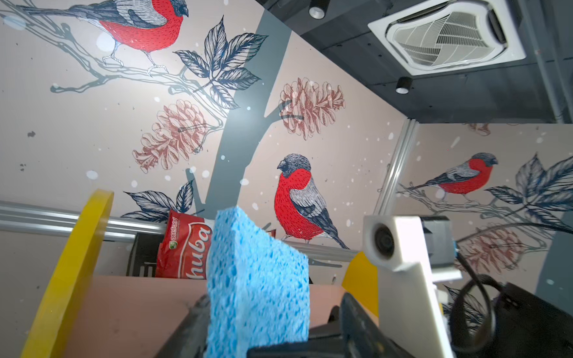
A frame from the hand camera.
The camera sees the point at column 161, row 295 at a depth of 28 centimetres.
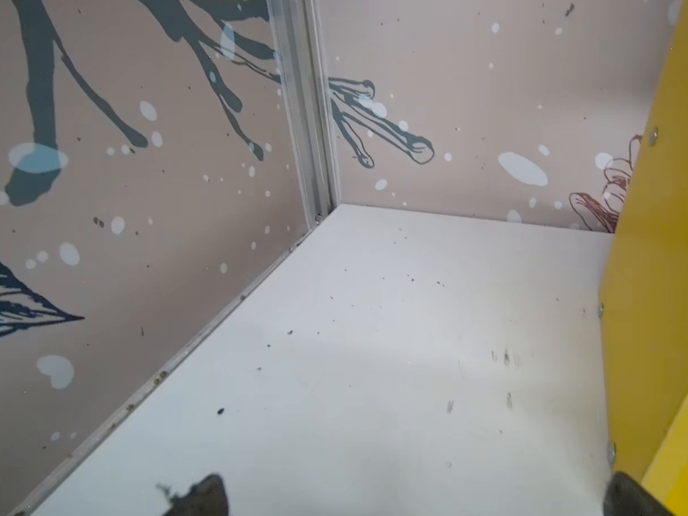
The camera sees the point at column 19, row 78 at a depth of 27 centimetres.
